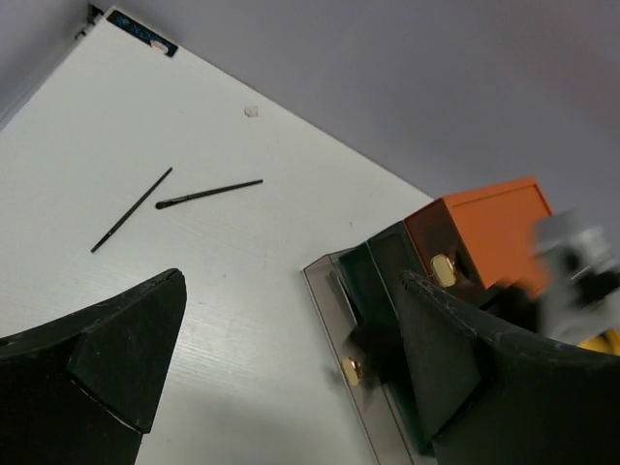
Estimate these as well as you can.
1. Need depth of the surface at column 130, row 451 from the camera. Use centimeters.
10.4
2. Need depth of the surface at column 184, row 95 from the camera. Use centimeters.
61.2
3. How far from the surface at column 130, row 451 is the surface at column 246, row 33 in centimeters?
63.2
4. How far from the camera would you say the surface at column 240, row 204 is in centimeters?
58.8
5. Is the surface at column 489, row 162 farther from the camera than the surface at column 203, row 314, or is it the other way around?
surface at column 489, row 162
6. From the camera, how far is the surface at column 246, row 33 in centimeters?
60.5
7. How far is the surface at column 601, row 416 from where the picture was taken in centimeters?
5.1
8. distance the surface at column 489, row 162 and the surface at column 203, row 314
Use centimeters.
58.6
